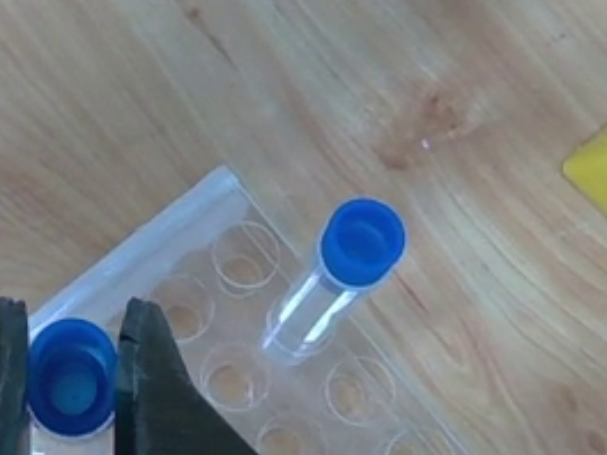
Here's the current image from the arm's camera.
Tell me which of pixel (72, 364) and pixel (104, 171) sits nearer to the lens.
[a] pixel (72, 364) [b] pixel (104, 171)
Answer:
a
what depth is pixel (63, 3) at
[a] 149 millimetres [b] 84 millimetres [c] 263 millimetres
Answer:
c
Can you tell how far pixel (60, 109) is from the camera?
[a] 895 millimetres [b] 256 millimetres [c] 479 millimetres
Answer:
b
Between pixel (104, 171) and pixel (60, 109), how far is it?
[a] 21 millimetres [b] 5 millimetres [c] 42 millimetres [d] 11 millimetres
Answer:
a
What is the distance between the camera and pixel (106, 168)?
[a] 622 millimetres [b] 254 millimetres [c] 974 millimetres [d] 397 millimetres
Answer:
b
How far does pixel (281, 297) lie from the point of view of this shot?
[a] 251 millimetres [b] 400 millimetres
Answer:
a
